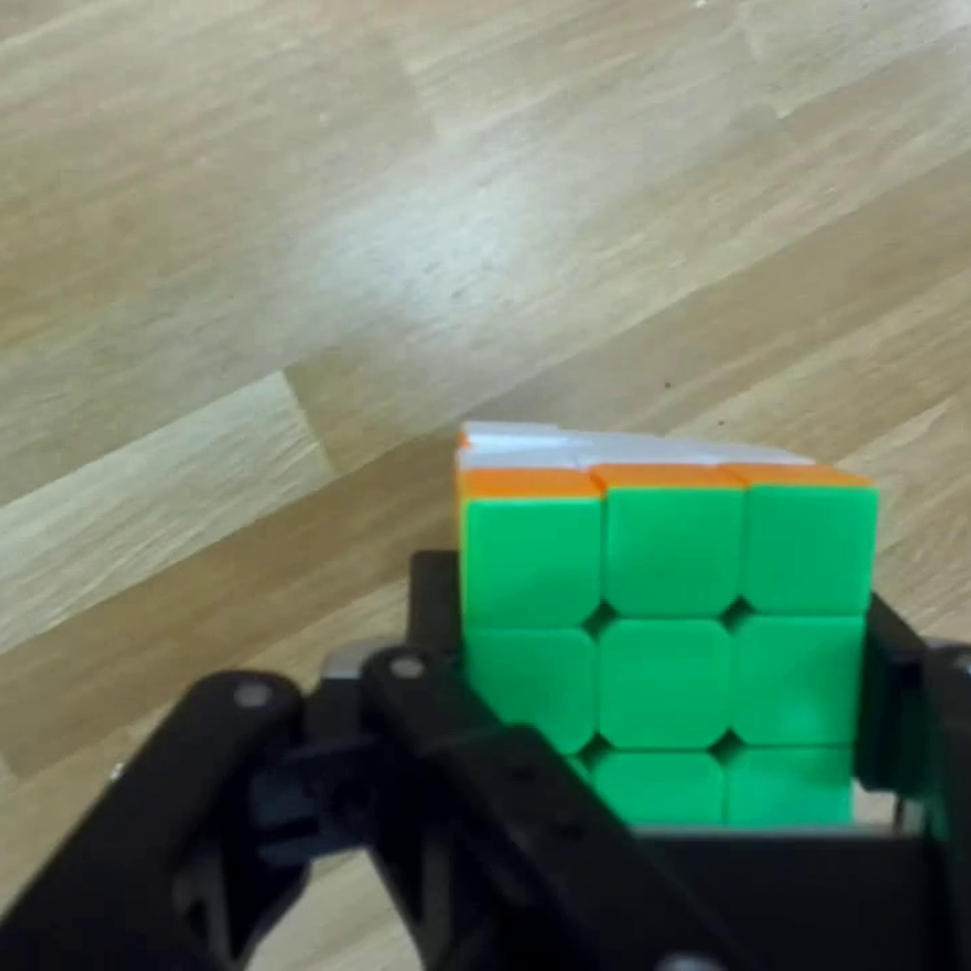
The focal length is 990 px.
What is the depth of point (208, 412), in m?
0.214
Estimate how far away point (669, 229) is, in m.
0.232
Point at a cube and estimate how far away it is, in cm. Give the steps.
Location: (661, 656)
Opposite edges: (598, 683), (730, 683)
Size in pixels = 730 - 598 = 132 px
Real size ~ 1.9 cm
Distance = focal length * real size / size in pixels = 990 * 1.9 / 132 = 14.2 cm
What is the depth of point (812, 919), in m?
0.086
